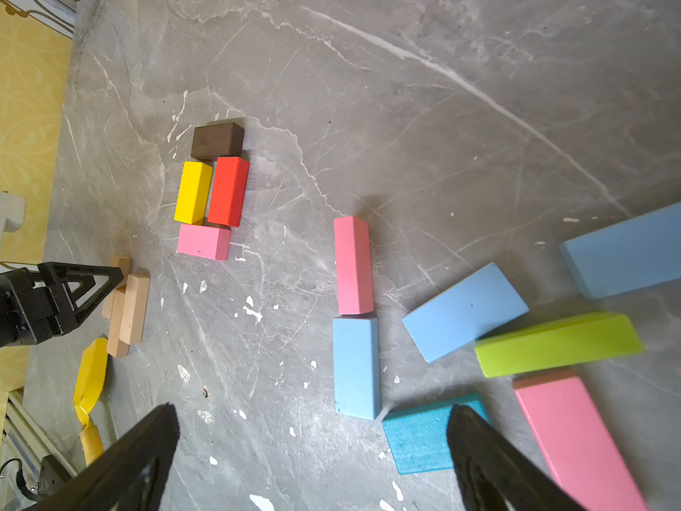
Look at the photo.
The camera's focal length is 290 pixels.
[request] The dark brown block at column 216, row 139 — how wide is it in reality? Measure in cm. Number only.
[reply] 3.2
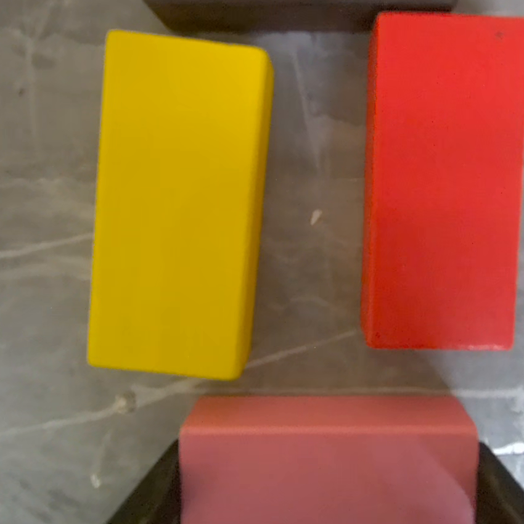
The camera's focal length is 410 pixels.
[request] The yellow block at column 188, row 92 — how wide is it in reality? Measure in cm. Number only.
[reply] 3.1
